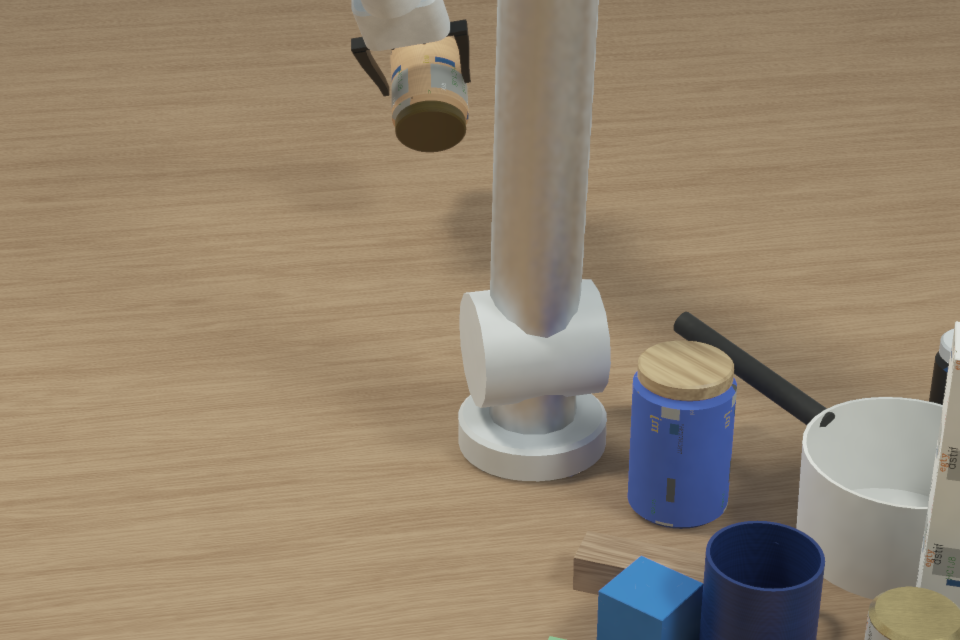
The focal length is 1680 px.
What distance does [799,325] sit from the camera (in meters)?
1.768

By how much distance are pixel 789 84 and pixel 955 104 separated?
0.232 meters

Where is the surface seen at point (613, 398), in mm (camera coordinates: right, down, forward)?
(130, 77, 1638)

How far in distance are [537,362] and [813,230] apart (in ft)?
2.062

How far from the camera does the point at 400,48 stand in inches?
73.68

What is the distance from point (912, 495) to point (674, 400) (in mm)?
257

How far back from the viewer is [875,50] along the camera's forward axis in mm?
2531

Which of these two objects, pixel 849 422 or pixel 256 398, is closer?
pixel 849 422

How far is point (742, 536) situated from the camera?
1.280 metres

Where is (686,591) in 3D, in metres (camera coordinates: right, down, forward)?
(0.157, 0.206, 1.275)

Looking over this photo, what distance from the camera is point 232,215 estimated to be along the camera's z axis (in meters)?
2.017

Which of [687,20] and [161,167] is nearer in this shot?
[161,167]

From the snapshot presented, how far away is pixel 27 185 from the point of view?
6.884 feet

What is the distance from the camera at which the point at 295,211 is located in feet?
6.649

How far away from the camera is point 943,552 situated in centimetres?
121.0

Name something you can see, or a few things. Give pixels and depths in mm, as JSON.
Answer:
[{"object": "pot", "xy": [860, 461], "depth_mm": 1478}, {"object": "mug", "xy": [761, 567], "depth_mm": 1295}]

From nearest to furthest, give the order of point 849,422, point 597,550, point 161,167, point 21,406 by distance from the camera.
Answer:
point 597,550
point 849,422
point 21,406
point 161,167

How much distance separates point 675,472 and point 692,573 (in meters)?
0.105
